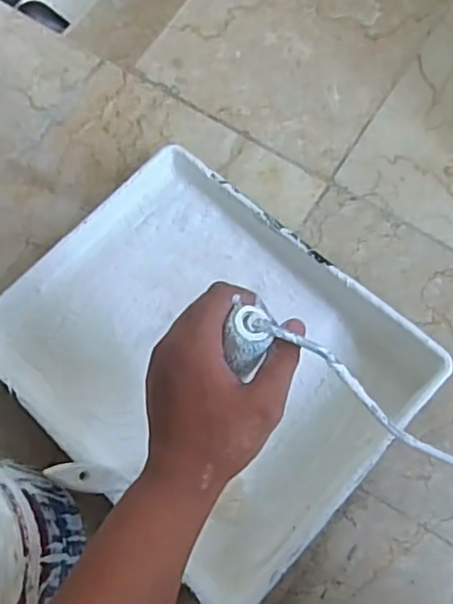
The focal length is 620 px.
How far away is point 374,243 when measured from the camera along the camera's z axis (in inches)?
25.00

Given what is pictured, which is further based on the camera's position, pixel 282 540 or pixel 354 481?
pixel 282 540

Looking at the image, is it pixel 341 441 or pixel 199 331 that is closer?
pixel 199 331

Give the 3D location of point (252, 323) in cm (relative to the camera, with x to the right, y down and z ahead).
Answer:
(1.6, 1.3, 38.2)

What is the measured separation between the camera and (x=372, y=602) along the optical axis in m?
0.538

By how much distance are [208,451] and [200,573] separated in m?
0.196

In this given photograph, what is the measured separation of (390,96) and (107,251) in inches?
14.00

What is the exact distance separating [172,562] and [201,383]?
100 millimetres

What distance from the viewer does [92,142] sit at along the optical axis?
0.687m

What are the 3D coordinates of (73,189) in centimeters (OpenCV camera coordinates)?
(-16.2, -12.0, 67.2)

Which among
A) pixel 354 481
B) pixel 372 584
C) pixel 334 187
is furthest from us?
pixel 334 187

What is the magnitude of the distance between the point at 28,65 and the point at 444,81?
47.3 cm

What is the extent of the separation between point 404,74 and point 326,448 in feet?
1.386

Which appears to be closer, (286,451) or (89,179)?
(286,451)

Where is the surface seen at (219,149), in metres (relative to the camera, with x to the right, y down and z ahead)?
(-0.007, -0.166, 0.676)

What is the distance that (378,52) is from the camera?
0.694 metres

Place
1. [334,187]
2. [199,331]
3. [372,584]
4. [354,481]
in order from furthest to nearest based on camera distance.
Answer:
[334,187], [372,584], [354,481], [199,331]

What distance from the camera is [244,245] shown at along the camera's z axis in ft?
2.019

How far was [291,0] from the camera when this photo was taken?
719 millimetres

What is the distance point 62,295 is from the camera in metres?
0.613

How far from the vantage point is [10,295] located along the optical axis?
0.603 meters

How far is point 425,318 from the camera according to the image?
0.611 metres

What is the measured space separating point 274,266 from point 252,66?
25.5cm
